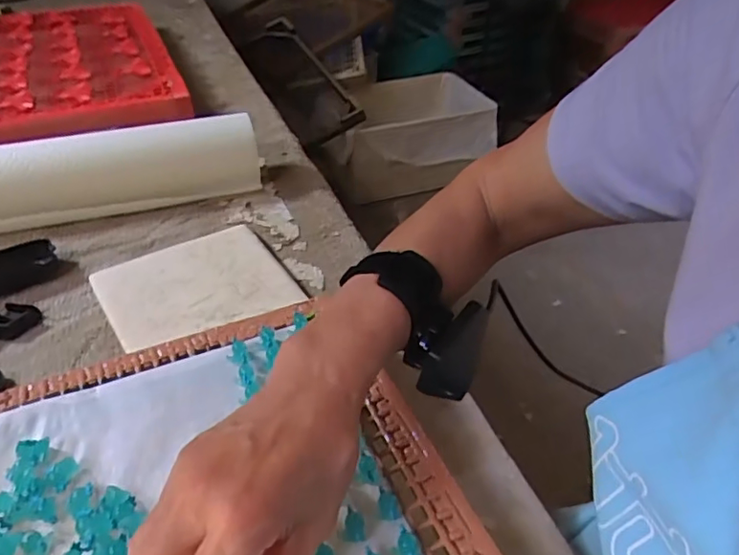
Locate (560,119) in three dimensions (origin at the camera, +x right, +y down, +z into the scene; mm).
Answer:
(112, -93, 327)

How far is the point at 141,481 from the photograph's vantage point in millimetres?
342

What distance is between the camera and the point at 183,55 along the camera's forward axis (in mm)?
1075

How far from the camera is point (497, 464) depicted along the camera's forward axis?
41.2cm

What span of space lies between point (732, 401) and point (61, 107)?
32.53 inches

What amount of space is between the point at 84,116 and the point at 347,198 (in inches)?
46.74

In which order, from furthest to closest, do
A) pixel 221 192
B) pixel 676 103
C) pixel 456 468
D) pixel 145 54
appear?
pixel 145 54 → pixel 221 192 → pixel 456 468 → pixel 676 103

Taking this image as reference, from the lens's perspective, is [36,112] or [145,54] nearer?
[36,112]

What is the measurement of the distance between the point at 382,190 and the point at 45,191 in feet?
4.539

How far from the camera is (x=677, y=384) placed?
236 mm

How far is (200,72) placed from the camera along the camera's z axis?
1044 millimetres

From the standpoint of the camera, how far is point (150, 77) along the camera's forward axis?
2.730 ft

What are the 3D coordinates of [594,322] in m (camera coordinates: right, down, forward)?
(0.630, 0.127, 1.561)

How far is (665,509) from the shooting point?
236 mm

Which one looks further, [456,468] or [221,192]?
[221,192]

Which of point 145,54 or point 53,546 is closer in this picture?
point 53,546

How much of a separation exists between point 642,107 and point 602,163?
0.121ft

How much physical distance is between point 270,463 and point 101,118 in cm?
70.0

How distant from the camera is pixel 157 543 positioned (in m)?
0.243

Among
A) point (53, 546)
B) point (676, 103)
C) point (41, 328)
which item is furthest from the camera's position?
point (41, 328)

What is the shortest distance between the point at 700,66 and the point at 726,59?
13 millimetres

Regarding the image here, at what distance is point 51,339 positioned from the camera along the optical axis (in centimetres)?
51.1

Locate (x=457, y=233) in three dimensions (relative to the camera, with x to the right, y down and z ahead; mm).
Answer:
(58, -29, 369)
